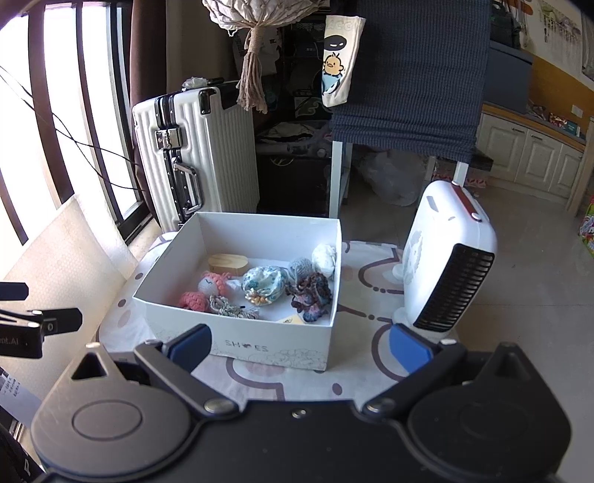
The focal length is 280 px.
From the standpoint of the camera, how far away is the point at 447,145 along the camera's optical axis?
562 mm

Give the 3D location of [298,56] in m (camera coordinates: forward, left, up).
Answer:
(1.178, 0.022, 1.056)

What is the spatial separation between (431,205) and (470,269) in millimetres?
125

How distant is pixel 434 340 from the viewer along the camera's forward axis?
0.451 metres

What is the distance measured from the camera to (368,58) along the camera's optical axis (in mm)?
472

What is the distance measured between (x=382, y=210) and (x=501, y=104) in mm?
1009

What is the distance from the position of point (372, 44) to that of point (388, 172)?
2.272 feet

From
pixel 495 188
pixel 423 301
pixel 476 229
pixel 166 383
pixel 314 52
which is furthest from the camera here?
pixel 495 188

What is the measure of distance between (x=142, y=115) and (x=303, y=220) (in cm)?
47.9

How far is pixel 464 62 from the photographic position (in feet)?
1.361

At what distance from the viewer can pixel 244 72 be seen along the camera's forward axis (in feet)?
1.619

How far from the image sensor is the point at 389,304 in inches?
20.22

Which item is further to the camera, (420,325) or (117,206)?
(117,206)

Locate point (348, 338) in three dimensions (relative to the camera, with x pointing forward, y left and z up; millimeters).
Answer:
(455, -77, -139)

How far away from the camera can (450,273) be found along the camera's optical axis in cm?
34.8

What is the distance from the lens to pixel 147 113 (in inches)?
20.51

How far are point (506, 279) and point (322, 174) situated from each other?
77.3cm

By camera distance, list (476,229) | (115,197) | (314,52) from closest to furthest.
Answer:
(476,229), (115,197), (314,52)

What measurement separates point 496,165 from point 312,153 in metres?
1.198

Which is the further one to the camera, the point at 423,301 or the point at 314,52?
the point at 314,52

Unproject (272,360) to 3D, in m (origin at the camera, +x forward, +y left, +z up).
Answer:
(0.397, 0.046, -0.157)

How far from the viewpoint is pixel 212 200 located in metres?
0.663

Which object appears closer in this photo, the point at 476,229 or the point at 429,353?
the point at 429,353
